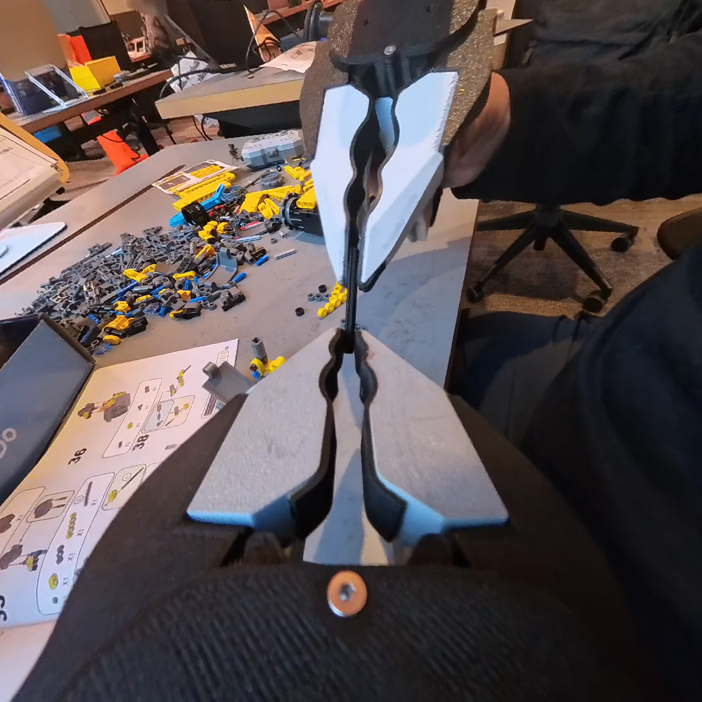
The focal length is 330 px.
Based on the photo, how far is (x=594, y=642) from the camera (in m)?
0.046

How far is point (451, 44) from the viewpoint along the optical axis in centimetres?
15.5

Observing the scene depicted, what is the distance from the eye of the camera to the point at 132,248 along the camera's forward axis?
1.379 ft

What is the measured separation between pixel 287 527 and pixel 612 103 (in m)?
0.327

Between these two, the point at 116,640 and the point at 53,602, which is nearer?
the point at 116,640

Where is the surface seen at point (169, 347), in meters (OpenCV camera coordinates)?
(-0.160, -0.001, 0.290)

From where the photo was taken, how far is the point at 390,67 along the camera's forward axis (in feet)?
0.543

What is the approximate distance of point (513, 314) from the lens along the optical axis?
14.98 inches

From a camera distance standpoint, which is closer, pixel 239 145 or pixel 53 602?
pixel 53 602

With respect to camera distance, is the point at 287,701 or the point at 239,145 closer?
the point at 287,701

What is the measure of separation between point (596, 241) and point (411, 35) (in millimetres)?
1568

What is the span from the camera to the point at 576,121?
23.7cm

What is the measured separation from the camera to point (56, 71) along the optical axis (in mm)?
1567

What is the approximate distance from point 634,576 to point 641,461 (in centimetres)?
4.7

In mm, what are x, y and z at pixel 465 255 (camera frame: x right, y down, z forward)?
(105, -87, 309)

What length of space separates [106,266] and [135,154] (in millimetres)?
3418

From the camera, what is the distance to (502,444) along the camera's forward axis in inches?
3.11
